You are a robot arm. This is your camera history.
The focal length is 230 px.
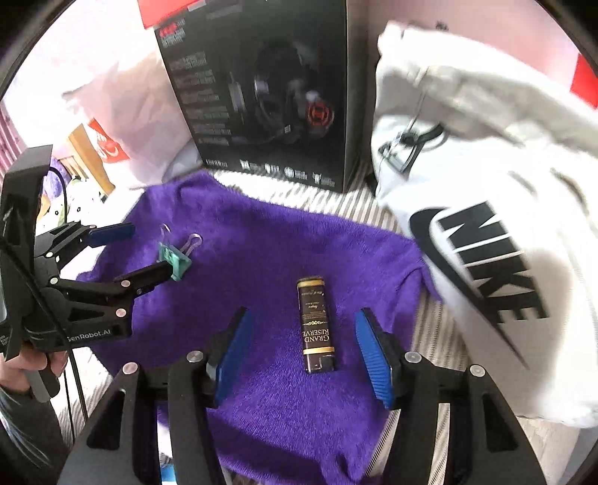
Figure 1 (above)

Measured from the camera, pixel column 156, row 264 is 15 centimeters away.
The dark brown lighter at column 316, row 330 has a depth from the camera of 17 centimeters.
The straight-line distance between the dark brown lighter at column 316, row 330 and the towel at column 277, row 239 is 9 centimeters.
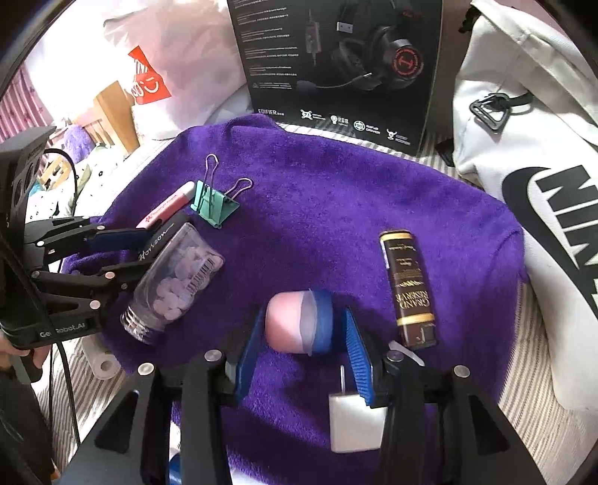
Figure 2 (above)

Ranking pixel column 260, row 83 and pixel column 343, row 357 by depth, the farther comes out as pixel column 260, row 83.
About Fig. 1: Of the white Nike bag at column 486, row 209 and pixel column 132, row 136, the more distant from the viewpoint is pixel column 132, row 136.
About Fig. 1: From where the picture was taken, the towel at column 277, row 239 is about 22 centimeters away.
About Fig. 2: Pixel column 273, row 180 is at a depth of 19 centimeters.
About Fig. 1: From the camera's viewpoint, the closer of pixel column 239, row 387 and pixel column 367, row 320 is pixel column 367, row 320.
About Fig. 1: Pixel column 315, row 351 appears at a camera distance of 16 centimeters.
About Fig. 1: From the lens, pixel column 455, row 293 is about 14 centimeters away.
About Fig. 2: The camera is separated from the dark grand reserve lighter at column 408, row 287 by 12 centimeters.
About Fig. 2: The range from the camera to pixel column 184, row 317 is 14 centimeters.
